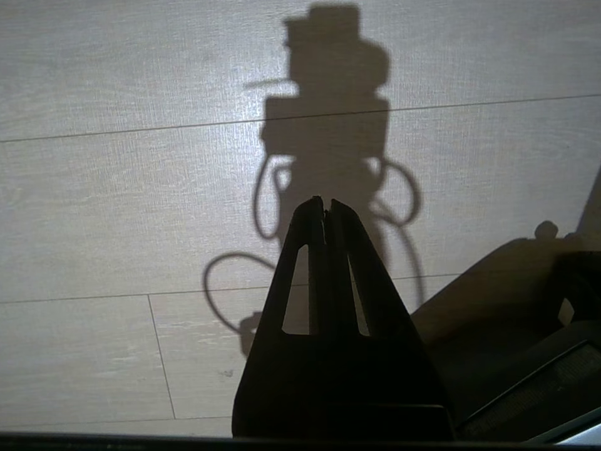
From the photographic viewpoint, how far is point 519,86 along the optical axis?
42.8 centimetres

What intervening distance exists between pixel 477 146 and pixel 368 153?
11.9 centimetres

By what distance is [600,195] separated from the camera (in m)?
0.467

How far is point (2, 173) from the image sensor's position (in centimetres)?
44.7

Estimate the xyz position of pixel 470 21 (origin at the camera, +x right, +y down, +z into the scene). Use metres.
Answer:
(0.168, -0.202, 0.408)

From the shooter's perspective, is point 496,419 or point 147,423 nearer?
point 496,419

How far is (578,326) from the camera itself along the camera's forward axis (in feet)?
1.057

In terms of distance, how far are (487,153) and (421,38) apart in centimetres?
14.2

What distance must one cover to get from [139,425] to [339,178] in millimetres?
444

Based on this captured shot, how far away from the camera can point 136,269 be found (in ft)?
1.590

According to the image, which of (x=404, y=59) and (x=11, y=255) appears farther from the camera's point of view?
(x=11, y=255)

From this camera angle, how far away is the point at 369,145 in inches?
17.52

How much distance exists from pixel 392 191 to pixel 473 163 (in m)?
0.092

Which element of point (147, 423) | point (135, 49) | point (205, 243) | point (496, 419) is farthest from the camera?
point (147, 423)

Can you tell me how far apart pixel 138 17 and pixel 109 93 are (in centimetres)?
8.1

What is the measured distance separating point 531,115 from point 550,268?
0.185 metres

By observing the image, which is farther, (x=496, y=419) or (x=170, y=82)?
(x=170, y=82)

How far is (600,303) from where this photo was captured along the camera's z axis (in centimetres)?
38.7

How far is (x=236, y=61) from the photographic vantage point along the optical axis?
1.364 ft

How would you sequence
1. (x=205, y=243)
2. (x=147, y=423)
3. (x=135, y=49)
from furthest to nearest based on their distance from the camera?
(x=147, y=423)
(x=205, y=243)
(x=135, y=49)

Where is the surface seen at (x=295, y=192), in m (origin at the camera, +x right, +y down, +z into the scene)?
(-0.006, -0.037, 0.460)

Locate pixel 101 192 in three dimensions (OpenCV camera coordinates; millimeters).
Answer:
(-226, -38, 455)

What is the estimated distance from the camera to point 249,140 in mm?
441
